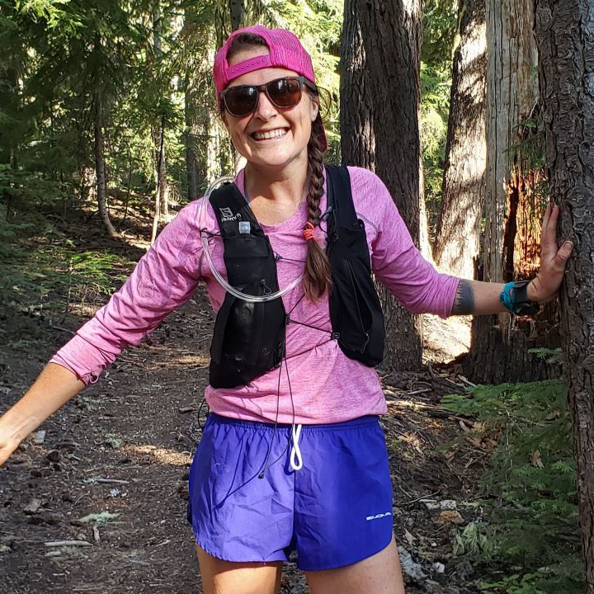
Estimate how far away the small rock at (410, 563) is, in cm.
450.8
